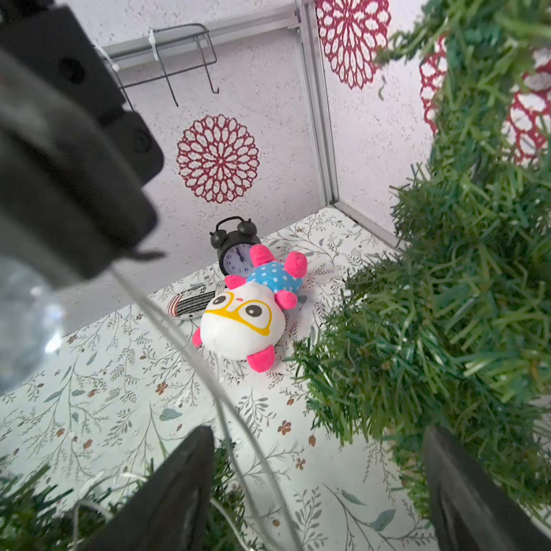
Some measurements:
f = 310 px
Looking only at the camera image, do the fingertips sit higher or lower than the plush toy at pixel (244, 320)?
The fingertips are lower in the camera image.

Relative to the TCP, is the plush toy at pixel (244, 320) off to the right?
No.

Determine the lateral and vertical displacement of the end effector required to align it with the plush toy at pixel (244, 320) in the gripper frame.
The gripper should go 0.11 meters to the left and 0.16 meters down.

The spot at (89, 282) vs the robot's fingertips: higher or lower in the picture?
The spot at (89, 282) is higher in the picture.

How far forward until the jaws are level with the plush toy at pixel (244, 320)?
Looks like 0.29 meters.

